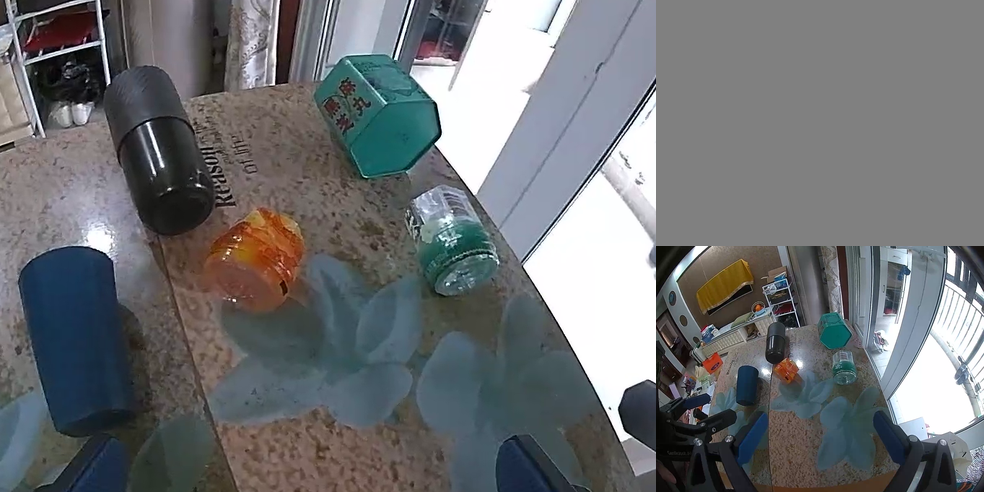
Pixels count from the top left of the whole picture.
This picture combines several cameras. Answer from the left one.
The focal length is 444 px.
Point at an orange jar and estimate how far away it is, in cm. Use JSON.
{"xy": [256, 259], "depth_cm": 29.3}
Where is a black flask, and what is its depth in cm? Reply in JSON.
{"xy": [158, 150], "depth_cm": 32.8}
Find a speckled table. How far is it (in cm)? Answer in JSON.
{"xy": [341, 481], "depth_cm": 29.2}
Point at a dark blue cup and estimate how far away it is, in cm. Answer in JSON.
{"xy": [77, 338], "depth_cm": 24.8}
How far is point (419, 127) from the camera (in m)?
0.399
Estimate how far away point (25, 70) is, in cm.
112.4
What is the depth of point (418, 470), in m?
0.304
